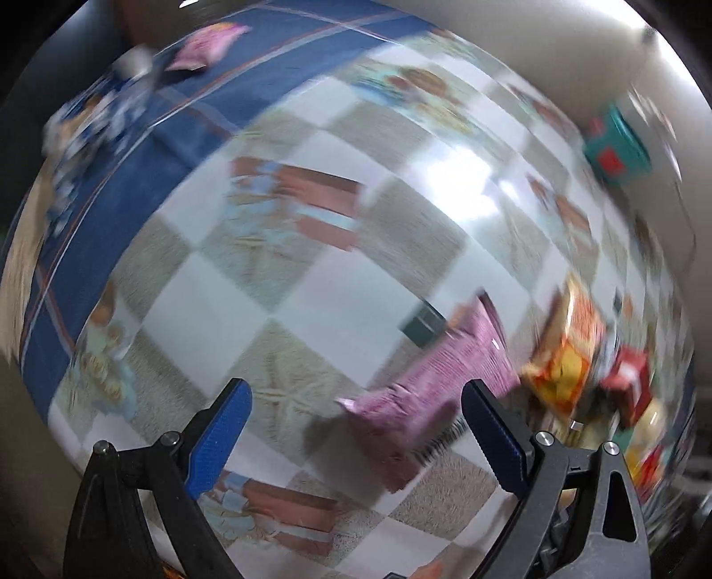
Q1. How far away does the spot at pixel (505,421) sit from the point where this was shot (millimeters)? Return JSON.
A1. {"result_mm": 76}

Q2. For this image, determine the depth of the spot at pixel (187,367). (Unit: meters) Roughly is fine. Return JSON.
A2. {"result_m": 0.12}

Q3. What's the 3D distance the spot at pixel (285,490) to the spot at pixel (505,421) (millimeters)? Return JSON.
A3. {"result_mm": 117}

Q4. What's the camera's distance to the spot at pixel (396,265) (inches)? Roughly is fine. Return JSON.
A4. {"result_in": 6}

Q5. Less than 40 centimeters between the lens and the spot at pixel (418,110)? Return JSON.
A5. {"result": true}

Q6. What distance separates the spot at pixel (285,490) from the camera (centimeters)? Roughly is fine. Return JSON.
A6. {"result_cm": 12}

